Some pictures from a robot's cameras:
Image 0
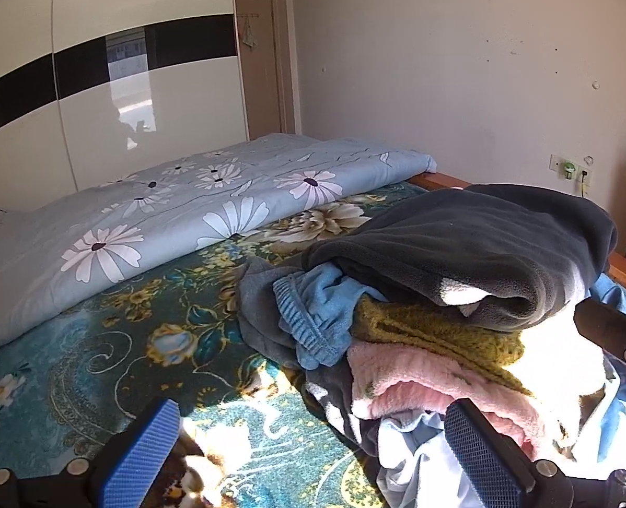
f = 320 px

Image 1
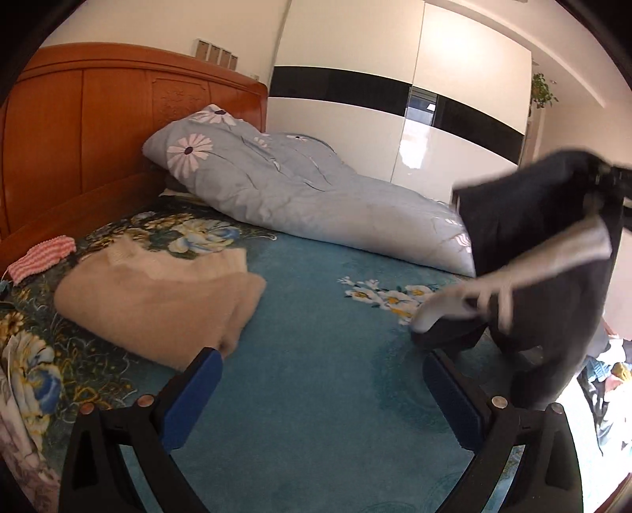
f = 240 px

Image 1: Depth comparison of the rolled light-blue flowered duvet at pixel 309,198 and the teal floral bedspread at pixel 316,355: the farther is the rolled light-blue flowered duvet.
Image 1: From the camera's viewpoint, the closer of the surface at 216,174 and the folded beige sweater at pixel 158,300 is the folded beige sweater at pixel 158,300.
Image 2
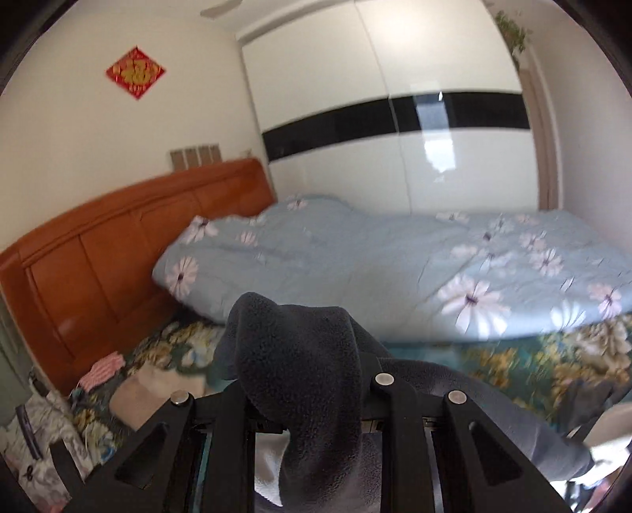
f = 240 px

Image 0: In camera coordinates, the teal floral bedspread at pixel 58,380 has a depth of twelve inches.
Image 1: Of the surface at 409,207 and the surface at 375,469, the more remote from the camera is the surface at 409,207.
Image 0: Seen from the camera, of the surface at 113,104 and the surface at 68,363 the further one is the surface at 113,104.
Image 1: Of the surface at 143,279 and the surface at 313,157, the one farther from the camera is the surface at 313,157.
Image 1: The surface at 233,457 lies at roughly seven inches from the camera.
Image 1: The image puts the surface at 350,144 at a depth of sixty-two inches.
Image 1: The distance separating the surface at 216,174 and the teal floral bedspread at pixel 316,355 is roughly twenty-two inches.
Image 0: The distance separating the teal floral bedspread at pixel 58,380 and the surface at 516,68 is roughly eighty-six inches.
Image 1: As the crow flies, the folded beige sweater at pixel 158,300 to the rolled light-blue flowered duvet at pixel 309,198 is twenty-two inches.
